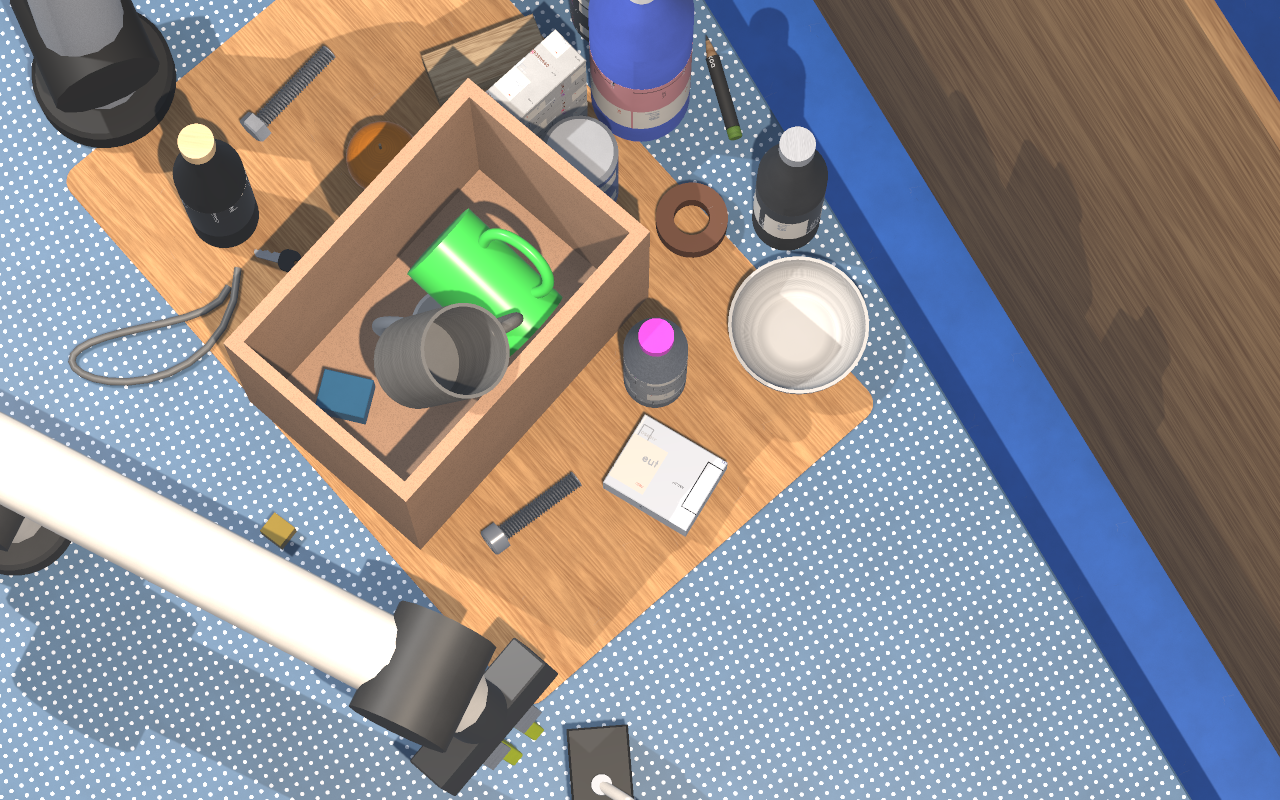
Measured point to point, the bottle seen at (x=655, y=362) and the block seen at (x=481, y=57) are 1.2 feet apart.
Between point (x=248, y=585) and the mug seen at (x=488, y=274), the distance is 1.3 feet.
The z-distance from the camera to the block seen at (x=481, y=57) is 10.9 feet.
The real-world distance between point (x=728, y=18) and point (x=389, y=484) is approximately 3.9 feet.
